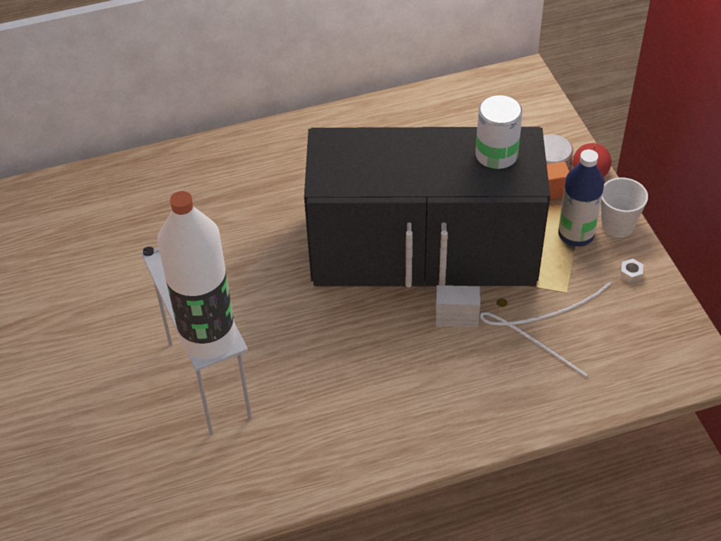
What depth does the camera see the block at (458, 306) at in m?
2.13 m.
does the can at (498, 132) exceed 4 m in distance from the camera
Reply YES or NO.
NO.
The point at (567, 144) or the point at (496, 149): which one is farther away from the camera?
The point at (567, 144).
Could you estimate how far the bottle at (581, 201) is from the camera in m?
2.20 m.
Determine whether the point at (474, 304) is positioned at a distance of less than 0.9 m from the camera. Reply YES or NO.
NO.
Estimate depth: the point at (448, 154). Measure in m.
2.14 m.
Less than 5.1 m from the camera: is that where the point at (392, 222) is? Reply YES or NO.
YES.
